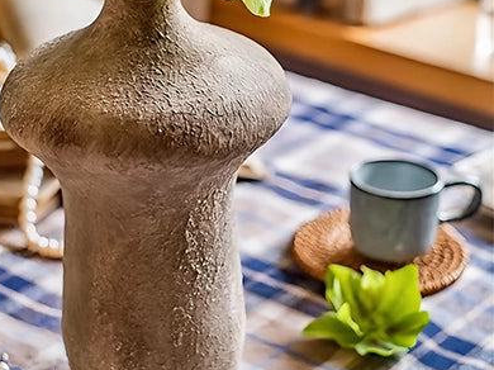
**Question:** Give me the width of the gray ceramic mug at x=400, y=208, please.
A: 177 mm
B: 85 mm
**Answer:** B

**Question:** Estimate the distance from the camera to the gray ceramic mug at x=400, y=208.
A: 647 mm
B: 1084 mm
C: 386 mm
D: 1816 mm
**Answer:** B

**Question:** how big is the woven rattan coaster at x=342, y=251 lengthwise
A: 113 mm
B: 63 mm
C: 203 mm
**Answer:** A

**Question:** What's the range from the camera to the woven rattan coaster at x=342, y=251?
A: 2001 mm
B: 1129 mm
**Answer:** B

**Question:** Tell me how far into the scene the ceramic vase at x=147, y=194 sits, measured from the camera.
A: 903 mm
B: 330 mm
C: 545 mm
**Answer:** A

